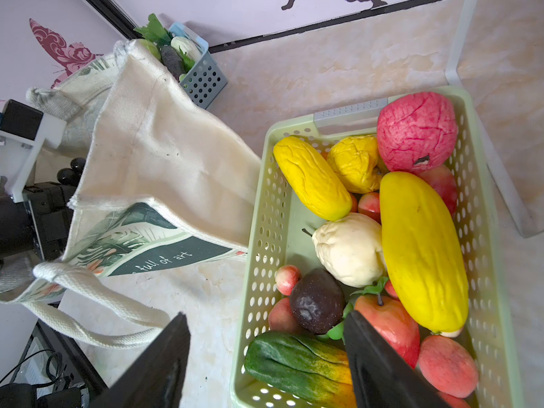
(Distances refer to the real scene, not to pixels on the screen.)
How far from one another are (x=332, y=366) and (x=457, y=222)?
17.9 cm

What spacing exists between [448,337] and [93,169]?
0.31 m

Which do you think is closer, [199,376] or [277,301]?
[277,301]

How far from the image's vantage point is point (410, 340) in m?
0.20

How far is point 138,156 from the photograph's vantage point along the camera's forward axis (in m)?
0.18

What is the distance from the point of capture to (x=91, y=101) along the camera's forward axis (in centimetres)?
28.6

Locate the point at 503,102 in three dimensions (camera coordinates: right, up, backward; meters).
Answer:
(0.261, 0.107, -0.260)

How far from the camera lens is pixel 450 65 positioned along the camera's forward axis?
0.28 meters

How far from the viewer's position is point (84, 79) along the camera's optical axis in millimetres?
273

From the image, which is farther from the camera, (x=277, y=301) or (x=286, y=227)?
(x=286, y=227)

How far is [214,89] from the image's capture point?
498 millimetres

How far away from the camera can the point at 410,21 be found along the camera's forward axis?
1.118 ft

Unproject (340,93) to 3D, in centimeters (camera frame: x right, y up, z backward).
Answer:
(10.9, 16.7, -36.3)

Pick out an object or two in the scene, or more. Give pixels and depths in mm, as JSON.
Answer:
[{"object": "green basket", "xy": [259, 197], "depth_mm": 276}]

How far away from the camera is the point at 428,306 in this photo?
0.584 feet

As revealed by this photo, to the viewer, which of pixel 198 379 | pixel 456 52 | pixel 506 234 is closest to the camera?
pixel 506 234

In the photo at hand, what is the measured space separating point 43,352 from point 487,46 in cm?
97.4

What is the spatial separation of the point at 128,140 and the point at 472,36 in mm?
422
